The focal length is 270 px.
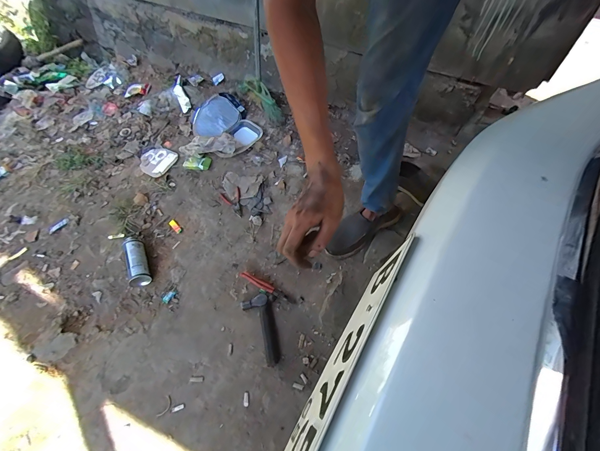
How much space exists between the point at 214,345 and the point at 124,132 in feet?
3.79

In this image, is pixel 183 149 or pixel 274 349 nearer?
pixel 274 349

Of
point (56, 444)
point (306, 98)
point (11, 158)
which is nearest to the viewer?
point (306, 98)

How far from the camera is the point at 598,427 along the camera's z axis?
0.14 metres

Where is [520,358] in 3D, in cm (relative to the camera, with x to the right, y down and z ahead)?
(14.1, 8.5, 17.6)

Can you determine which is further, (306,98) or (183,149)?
(183,149)

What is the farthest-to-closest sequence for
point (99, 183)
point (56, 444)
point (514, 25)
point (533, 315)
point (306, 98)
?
1. point (99, 183)
2. point (514, 25)
3. point (56, 444)
4. point (306, 98)
5. point (533, 315)

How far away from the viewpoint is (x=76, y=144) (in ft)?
4.43

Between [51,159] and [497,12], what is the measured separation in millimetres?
1851

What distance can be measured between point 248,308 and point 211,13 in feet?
4.26

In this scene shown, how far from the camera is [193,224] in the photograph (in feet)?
3.51

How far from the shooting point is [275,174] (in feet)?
3.79

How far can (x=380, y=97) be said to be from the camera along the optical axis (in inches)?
22.53

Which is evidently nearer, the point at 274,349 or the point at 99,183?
the point at 274,349

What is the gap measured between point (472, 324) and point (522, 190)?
0.15 m

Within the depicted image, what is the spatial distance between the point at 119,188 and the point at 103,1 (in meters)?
1.17

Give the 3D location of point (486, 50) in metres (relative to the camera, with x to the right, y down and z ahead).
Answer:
(0.592, -0.556, 0.872)

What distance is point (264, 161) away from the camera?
119.0 centimetres

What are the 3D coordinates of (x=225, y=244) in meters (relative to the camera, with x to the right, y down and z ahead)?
(-0.274, 0.070, 1.008)

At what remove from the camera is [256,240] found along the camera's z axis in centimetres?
101.3

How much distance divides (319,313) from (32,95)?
2.00 metres

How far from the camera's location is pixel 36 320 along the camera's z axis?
34.99 inches

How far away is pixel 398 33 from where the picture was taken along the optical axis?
48.2cm
